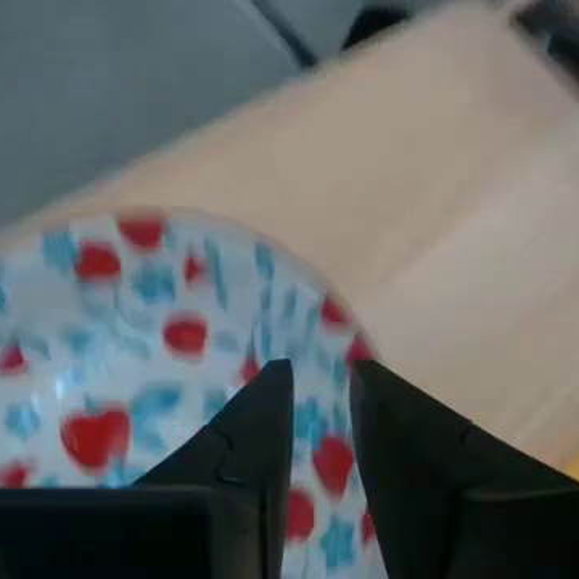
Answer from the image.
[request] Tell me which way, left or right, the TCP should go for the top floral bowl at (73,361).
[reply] left
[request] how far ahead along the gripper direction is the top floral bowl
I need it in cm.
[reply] approximately 2.8 centimetres
